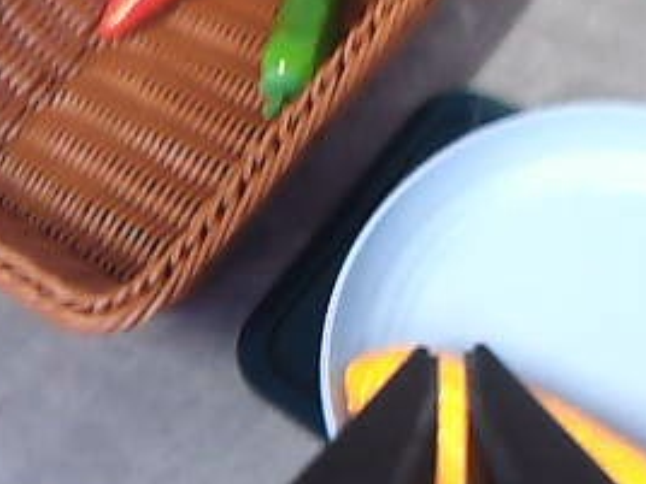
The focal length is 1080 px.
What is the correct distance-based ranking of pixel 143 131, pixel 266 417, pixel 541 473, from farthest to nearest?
pixel 143 131
pixel 266 417
pixel 541 473

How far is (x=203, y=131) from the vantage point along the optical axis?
0.51m

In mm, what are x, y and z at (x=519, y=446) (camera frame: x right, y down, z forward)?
(17, 18, 95)

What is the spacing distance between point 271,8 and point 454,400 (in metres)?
0.45

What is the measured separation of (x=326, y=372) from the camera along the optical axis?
0.41 metres

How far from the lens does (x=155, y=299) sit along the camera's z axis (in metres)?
0.41

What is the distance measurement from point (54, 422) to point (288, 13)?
0.653 ft

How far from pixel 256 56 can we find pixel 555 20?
145 millimetres

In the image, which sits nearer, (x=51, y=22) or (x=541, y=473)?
(x=541, y=473)

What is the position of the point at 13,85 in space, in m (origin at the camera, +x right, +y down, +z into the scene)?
(-0.148, -0.076, 0.539)

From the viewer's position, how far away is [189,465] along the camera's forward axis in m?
0.44

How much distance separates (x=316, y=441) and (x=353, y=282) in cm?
6.1

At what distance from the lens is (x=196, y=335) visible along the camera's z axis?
467 millimetres

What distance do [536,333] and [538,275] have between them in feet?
0.08

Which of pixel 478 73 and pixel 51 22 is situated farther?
pixel 51 22

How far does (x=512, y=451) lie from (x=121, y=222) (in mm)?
413

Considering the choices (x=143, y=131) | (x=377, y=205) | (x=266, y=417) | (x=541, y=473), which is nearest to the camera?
(x=541, y=473)

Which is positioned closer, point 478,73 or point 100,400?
point 100,400

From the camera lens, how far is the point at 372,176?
0.48m

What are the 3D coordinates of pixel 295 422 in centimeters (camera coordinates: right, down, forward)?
(-1.0, 6.9, 43.4)

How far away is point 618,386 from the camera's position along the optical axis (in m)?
0.40

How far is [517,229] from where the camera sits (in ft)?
1.45

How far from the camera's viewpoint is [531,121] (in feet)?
1.44
